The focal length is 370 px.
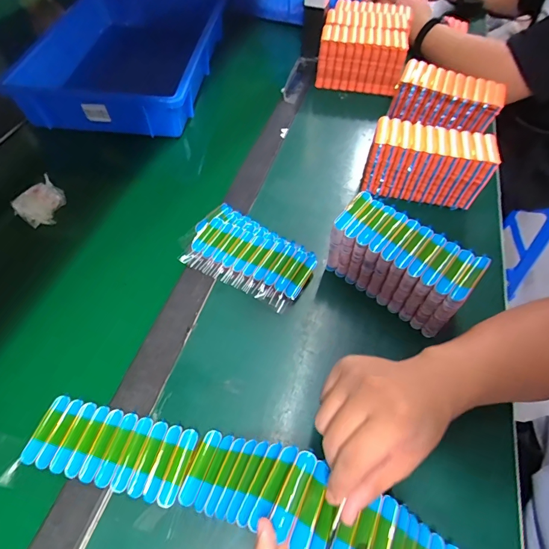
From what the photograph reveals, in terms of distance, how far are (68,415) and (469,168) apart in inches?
21.36

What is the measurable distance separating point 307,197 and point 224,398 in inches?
12.19

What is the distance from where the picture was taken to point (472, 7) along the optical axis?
104.5cm

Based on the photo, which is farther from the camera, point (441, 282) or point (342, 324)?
point (342, 324)

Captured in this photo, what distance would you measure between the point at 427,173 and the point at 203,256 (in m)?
0.319

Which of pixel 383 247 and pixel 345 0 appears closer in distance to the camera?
pixel 383 247

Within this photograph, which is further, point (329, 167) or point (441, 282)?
point (329, 167)

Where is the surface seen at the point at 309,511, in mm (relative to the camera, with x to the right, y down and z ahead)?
(26, 176, 277)

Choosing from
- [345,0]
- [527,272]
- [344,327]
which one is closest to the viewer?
[344,327]

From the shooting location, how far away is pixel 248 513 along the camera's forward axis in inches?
10.47

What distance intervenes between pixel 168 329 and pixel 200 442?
128 mm

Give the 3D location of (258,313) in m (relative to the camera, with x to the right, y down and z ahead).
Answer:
(-0.018, 0.044, 0.425)

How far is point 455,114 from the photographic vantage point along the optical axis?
0.607m

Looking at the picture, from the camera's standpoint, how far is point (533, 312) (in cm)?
39.5

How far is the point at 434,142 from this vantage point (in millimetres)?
534

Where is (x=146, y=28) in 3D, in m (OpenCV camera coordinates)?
(-0.309, -0.595, 0.903)

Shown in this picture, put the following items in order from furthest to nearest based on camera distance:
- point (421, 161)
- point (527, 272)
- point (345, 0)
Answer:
point (527, 272)
point (345, 0)
point (421, 161)

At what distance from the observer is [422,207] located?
1.843 ft

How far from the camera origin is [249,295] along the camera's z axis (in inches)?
17.17

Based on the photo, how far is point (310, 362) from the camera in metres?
0.405

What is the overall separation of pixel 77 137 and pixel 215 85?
0.987ft

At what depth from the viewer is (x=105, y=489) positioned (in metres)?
0.327

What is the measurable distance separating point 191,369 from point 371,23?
2.386 ft
